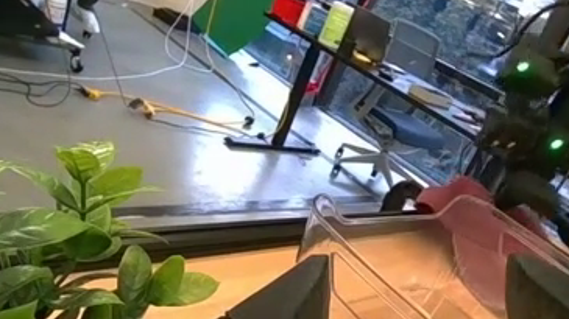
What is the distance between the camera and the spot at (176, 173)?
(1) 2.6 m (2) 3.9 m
1

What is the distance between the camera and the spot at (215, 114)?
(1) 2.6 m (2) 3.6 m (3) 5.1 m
2

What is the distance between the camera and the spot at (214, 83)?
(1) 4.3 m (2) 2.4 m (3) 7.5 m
1

